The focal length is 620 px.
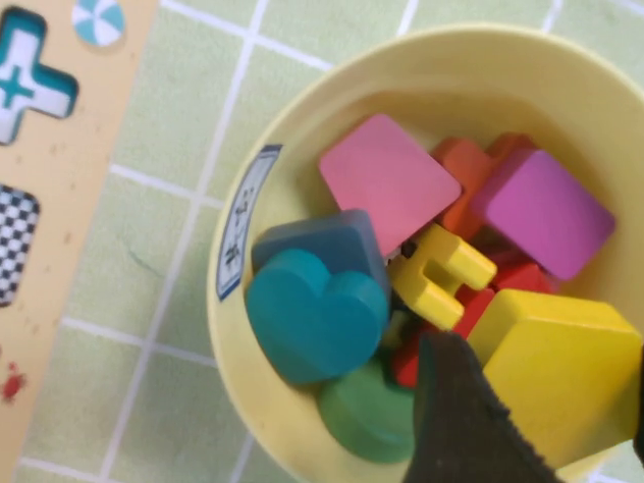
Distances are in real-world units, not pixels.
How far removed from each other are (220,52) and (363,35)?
0.041 meters

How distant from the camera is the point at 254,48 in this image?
180 millimetres

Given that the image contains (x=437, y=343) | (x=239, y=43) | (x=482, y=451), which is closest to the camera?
(x=482, y=451)

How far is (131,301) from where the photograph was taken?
0.187 m

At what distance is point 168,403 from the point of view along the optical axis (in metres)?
0.195

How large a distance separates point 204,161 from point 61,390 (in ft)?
0.270

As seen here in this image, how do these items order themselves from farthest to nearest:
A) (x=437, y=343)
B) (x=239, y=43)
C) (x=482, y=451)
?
(x=239, y=43)
(x=437, y=343)
(x=482, y=451)

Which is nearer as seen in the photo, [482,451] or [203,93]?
[482,451]

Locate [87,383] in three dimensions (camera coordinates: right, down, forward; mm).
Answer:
(-72, 43, 190)

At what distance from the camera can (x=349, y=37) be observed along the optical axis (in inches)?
7.13

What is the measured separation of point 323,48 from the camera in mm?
181

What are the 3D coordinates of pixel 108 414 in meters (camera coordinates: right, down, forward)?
(-0.066, 0.054, 0.193)

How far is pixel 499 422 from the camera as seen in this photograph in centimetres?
8.0

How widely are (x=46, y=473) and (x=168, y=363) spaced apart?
0.170 ft

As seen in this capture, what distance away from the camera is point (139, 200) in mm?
181

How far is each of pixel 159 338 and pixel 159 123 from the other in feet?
0.213

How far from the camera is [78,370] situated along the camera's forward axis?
0.189 metres

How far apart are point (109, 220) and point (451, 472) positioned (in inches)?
5.59

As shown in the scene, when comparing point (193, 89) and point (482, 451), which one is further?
point (193, 89)

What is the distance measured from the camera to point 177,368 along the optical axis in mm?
193

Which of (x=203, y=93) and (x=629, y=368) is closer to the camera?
(x=629, y=368)

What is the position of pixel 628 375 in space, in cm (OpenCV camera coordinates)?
(5.5, 2.4, 11.2)

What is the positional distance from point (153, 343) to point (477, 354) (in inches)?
4.51
